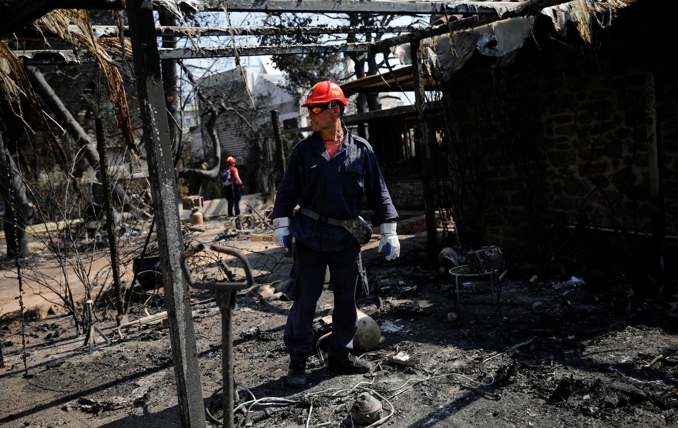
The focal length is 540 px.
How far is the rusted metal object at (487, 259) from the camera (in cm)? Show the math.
Opposite edges: (466, 259), (504, 259)
Real span ≈ 36.7 cm
Span in pixels = 504 − 466 = 38 px
Distance from the camera = focal length × real span / span in pixels = 540 × 36.7 / 38 = 521.5 cm
